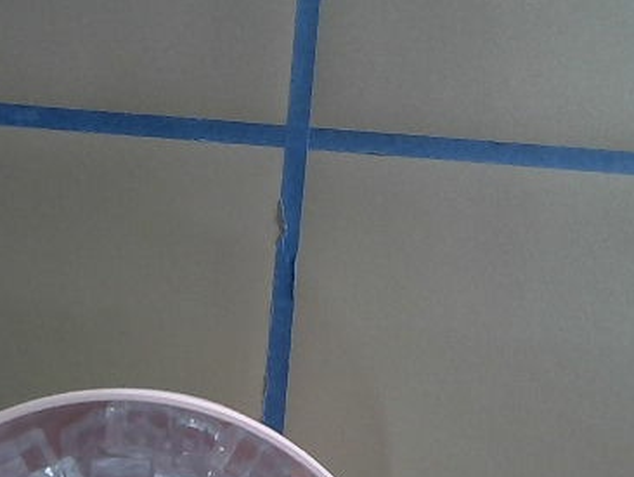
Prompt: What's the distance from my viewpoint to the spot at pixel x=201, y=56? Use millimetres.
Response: 352 millimetres

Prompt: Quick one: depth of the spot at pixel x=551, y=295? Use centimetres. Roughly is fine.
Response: 37 centimetres

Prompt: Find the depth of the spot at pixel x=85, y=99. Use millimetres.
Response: 348 millimetres

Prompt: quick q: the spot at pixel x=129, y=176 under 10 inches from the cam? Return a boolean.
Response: false

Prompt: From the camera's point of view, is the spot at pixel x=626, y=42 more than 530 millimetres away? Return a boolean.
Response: false

